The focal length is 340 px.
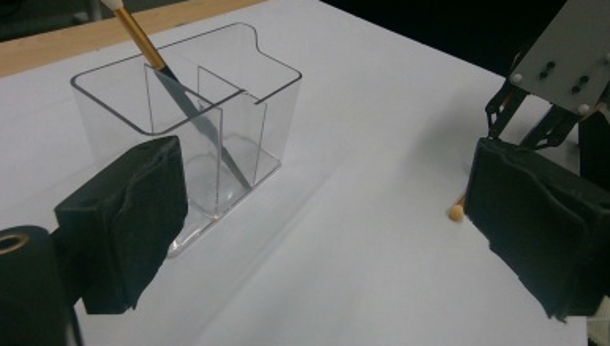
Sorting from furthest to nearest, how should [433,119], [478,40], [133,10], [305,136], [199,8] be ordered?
[133,10] > [478,40] > [199,8] > [433,119] > [305,136]

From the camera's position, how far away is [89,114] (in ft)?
0.547

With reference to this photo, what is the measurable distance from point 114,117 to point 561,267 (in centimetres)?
16.6

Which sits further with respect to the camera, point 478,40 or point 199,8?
point 478,40

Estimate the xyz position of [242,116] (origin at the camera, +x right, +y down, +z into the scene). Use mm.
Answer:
(-36, -33, 196)

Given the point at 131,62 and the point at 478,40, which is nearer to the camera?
the point at 131,62

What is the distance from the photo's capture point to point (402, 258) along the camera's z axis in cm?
25.2

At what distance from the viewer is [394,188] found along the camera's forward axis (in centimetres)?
30.4

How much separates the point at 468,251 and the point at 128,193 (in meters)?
0.264

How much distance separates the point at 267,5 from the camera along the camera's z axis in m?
0.560

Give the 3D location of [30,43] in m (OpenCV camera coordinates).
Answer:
(-0.311, -0.147, 0.382)

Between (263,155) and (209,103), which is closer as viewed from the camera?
(209,103)

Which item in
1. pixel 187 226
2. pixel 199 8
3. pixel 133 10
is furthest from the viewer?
pixel 133 10

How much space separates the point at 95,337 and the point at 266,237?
11.2 centimetres

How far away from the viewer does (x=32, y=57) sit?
0.362m

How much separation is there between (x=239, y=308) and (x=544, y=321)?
0.683 ft

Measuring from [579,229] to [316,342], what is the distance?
165 mm

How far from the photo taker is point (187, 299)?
0.656ft

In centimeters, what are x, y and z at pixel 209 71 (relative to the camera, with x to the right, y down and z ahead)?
(-6.5, -6.8, 23.0)

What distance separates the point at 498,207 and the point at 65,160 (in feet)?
0.933

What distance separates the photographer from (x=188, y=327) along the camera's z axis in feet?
0.620

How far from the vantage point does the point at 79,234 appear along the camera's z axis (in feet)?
0.209

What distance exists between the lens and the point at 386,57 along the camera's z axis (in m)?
0.505
